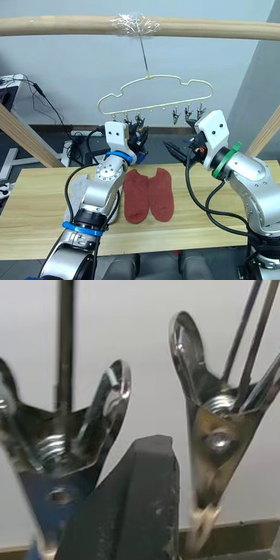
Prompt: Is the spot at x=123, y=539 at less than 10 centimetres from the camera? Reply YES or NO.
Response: YES

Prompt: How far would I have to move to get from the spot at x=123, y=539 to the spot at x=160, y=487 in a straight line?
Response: approx 1.3 centimetres

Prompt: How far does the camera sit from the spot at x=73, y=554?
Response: About 6.8 centimetres.

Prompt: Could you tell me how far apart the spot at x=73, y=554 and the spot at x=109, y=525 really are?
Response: Straight line: 0.7 centimetres.

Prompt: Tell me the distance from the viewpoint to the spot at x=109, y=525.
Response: It's 7.2 centimetres away.

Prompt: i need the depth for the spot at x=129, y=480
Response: About 8.2 centimetres from the camera.

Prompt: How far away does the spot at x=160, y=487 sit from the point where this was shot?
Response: Maybe 8.0 centimetres.

